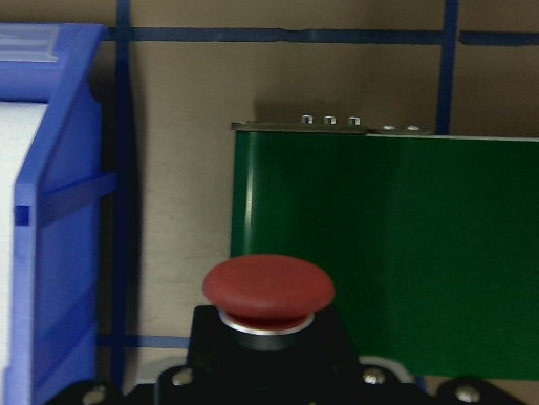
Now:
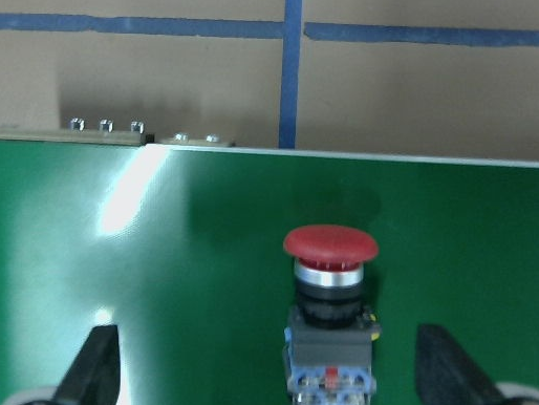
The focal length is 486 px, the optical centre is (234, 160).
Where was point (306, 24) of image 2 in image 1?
[461, 32]
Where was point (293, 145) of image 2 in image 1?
[448, 132]
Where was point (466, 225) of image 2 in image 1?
out of view
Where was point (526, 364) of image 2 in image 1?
out of view
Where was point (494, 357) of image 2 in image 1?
out of view
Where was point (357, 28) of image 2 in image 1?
[503, 35]
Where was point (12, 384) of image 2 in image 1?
hidden
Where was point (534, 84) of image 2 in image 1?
out of view
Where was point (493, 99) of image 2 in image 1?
out of view
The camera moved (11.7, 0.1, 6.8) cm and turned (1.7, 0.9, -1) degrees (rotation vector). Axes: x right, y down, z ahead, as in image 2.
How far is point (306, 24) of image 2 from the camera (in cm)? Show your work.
Match in image 1: (461, 32)
Lens distortion: small
Without the rotation = (461, 32) rotated by (-1.7, -0.9, 1) degrees = (452, 52)
Parallax in x = 452 - 306 = 146 px
Pixels from centre = 452 - 234 = 218 px
Depth = (focal length * move right - pixels from centre * move ahead) / parallax = (486 * 11.7 - 218 * 6.8) / 146 = (5686.2 - 1482.4) / 146 = 4203.8 / 146 = 28.8 cm
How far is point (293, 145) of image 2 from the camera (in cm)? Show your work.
Match in image 1: (448, 132)
Lens distortion: small
Without the rotation = (448, 132) rotated by (-1.7, -0.9, 1) degrees = (439, 150)
Parallax in x = 439 - 293 = 146 px
Pixels from centre = 439 - 234 = 205 px
Depth = (focal length * move right - pixels from centre * move ahead) / parallax = (486 * 11.7 - 205 * 6.8) / 146 = (5686.2 - 1394) / 146 = 4292.2 / 146 = 29.4 cm
